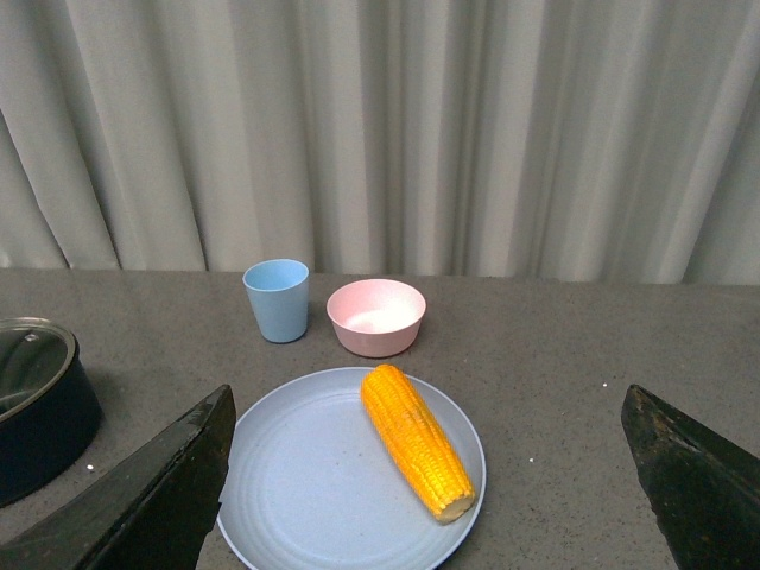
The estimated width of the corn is 4.8 centimetres.
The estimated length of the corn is 15.2 centimetres.
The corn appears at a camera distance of 39.1 centimetres.
